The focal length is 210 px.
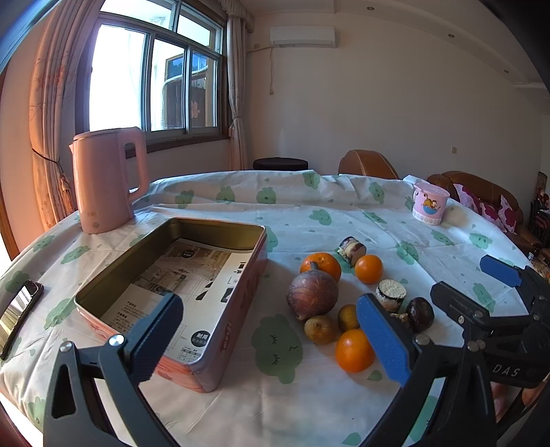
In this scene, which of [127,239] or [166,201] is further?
[166,201]

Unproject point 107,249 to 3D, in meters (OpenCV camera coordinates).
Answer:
(-0.279, 0.024, 0.286)

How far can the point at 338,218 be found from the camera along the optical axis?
0.41 m

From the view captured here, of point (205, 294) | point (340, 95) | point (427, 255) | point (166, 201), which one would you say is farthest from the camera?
point (340, 95)

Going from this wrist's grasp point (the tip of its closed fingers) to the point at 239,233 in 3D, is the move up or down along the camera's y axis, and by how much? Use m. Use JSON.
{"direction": "up", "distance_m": 0.037}

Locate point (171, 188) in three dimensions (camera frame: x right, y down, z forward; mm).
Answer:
(-235, -112, 457)

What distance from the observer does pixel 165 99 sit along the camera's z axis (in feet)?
4.31

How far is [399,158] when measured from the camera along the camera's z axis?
210.7 centimetres

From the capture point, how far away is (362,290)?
22.4 centimetres

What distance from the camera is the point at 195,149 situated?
171.8 centimetres

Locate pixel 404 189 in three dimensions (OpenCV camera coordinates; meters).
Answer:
(0.385, -0.129, 0.499)

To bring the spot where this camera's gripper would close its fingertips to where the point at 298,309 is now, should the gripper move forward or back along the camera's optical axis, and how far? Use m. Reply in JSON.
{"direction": "forward", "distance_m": 0.044}

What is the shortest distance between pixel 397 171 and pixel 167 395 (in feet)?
9.27

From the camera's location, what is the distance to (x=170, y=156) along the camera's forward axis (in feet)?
4.70

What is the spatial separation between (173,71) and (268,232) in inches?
74.07

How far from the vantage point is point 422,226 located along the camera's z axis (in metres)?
0.39

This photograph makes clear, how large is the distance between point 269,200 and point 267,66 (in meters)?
2.54

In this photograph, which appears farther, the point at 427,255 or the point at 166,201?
the point at 166,201

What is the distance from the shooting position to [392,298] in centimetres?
17.4

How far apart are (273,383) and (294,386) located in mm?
16

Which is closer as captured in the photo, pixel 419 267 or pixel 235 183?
pixel 419 267

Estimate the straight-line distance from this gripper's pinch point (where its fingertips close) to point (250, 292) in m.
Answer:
0.08

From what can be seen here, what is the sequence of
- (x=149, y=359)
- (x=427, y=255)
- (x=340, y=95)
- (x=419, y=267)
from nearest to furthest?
(x=149, y=359) → (x=419, y=267) → (x=427, y=255) → (x=340, y=95)

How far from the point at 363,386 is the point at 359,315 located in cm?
7.9

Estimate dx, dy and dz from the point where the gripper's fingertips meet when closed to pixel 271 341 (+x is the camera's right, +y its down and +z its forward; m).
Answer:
(0.003, 0.058, 0.038)

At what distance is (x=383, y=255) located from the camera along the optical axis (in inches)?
11.38

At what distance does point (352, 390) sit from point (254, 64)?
2981 millimetres
